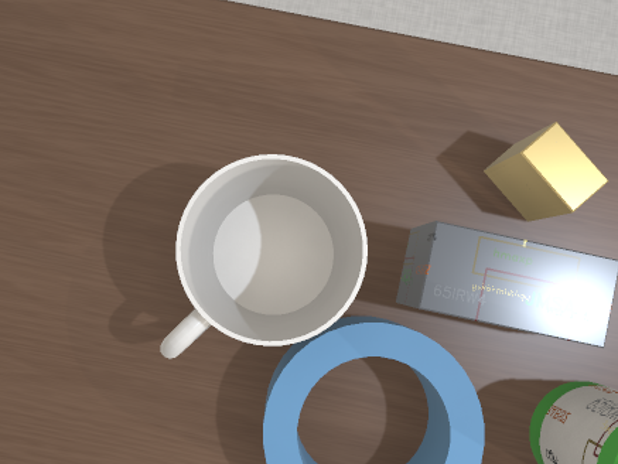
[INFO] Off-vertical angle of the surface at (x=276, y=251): 90 deg
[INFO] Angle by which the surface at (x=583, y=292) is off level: 0 deg
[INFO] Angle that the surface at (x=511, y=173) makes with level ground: 90 deg
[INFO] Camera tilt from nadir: 4 deg
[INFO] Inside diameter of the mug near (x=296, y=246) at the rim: 8.0 cm
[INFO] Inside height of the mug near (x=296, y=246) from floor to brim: 8.4 cm
